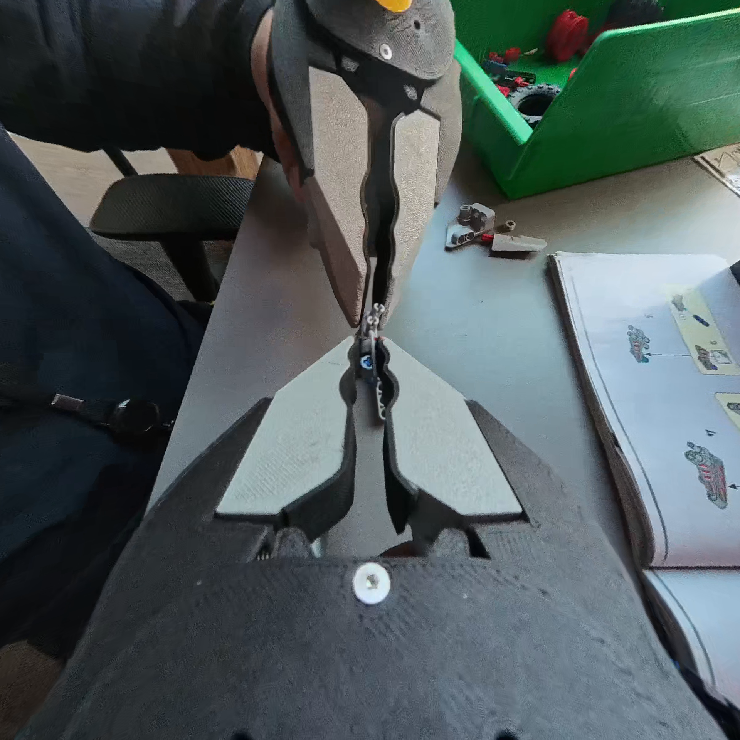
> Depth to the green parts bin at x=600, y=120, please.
0.199 m
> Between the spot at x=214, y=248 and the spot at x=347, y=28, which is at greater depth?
The spot at x=214, y=248
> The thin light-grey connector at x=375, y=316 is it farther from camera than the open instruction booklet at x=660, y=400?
No
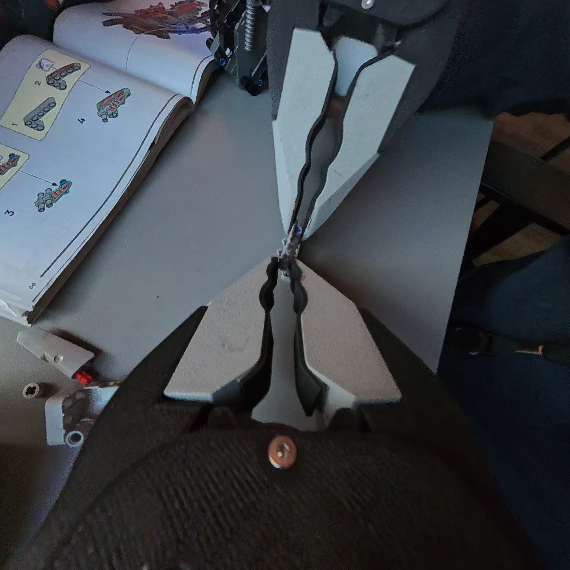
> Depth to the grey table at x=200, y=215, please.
0.172 m
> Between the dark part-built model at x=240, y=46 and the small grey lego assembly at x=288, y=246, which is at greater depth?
The dark part-built model
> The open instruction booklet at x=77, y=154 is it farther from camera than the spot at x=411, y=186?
No
